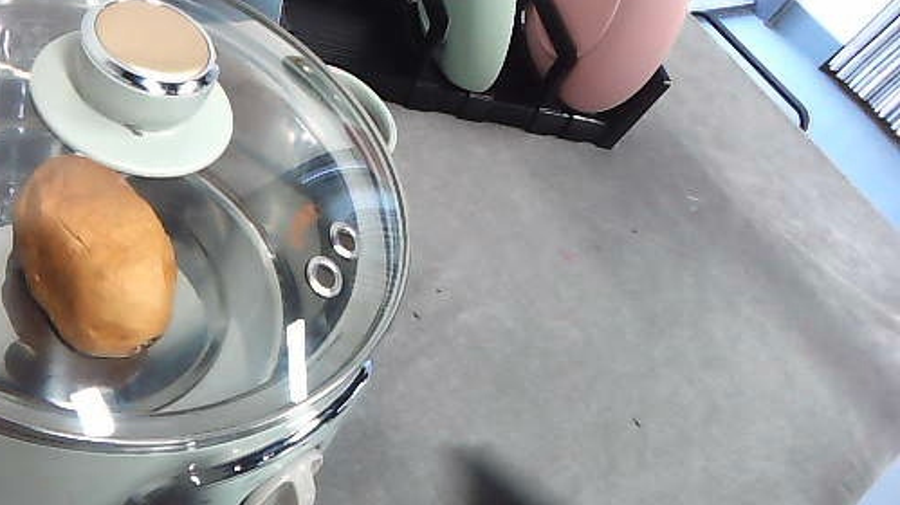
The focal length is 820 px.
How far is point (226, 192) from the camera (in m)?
0.441
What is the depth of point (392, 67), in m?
0.660
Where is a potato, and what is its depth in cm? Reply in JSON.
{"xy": [92, 242], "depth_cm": 33.2}
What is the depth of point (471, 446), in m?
0.477
